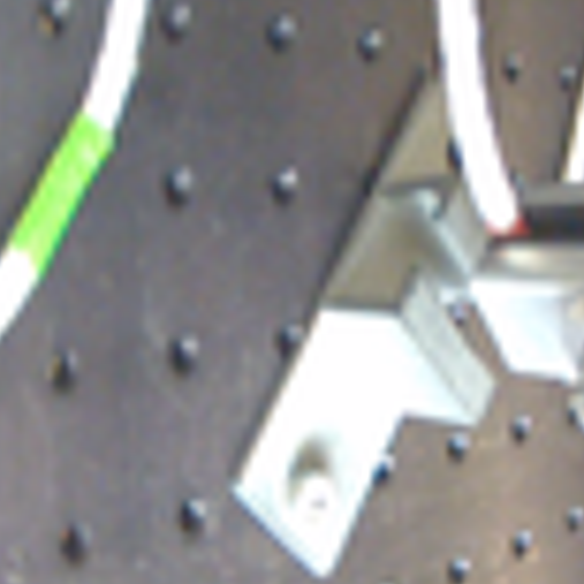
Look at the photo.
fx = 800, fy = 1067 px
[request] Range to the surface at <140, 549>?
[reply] Around 15.1 cm.
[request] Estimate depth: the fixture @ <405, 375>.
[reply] 16.8 cm from the camera.
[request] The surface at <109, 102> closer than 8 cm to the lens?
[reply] no
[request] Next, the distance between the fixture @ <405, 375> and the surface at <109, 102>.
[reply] roughly 7.5 cm
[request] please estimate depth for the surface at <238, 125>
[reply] Maybe 16.3 cm.
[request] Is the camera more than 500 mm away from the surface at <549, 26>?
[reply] no
